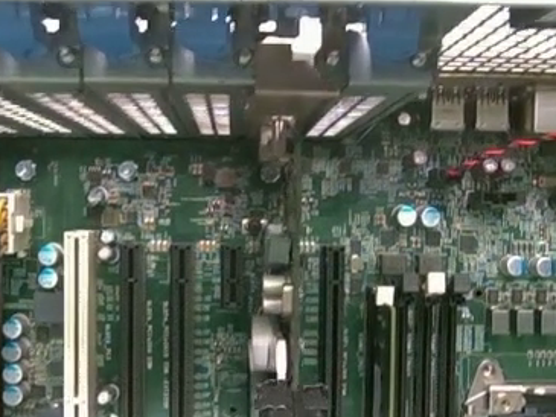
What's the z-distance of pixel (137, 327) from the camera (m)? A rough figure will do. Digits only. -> 0.24
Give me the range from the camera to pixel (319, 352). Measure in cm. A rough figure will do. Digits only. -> 25
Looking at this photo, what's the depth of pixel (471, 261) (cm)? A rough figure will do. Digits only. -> 25
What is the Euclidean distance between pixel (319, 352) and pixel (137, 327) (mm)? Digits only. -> 75
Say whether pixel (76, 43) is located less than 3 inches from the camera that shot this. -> no
